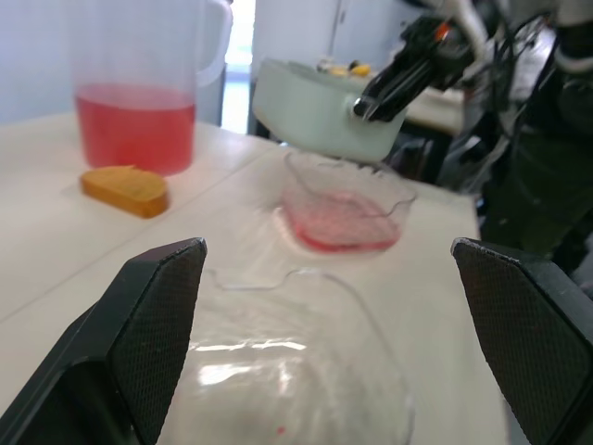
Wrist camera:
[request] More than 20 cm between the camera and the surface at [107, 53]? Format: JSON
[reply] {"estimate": true}
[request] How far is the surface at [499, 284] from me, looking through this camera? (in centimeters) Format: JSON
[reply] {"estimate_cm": 7.9}
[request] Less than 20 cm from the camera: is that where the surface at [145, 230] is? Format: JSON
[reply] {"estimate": false}
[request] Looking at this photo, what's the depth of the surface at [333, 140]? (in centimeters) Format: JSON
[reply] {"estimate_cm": 37.4}
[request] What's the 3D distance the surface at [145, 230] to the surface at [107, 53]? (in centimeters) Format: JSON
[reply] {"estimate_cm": 23.3}
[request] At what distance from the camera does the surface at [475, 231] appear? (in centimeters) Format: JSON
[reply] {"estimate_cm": 55.7}
